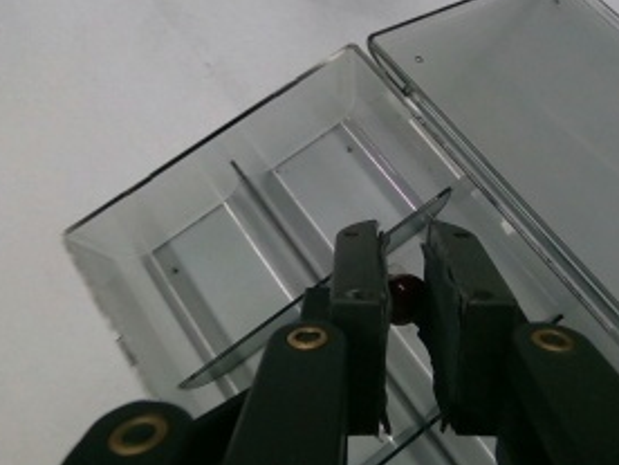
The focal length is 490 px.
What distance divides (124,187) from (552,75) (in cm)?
19.8

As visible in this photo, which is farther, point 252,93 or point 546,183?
point 252,93

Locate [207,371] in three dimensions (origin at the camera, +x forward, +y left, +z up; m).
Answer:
(0.175, 0.035, -0.049)

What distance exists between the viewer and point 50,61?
250 millimetres

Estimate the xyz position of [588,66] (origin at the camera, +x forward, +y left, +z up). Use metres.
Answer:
(0.207, -0.126, 0.075)

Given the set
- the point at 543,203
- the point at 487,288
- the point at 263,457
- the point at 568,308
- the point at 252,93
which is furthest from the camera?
the point at 252,93

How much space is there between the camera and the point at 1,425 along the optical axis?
0.653 feet

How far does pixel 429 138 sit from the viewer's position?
0.540 feet

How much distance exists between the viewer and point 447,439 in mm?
170

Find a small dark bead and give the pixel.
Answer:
(400, 288)

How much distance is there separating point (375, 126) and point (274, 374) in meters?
0.16

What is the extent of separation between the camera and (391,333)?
184 mm

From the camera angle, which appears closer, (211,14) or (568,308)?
(568,308)

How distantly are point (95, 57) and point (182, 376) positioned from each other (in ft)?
0.53

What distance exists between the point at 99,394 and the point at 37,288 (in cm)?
5.4

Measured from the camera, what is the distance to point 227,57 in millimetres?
236

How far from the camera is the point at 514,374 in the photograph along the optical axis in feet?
0.22

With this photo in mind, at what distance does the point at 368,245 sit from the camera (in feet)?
0.31
